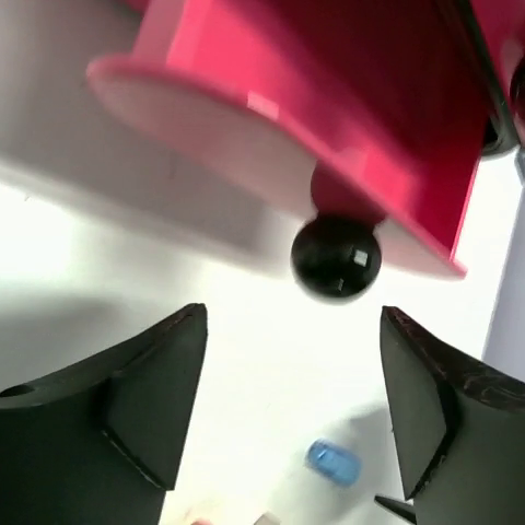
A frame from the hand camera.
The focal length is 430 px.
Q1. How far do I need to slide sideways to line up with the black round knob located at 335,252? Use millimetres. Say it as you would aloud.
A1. right by fourteen millimetres

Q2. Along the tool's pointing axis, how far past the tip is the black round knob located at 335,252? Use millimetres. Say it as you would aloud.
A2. eight millimetres

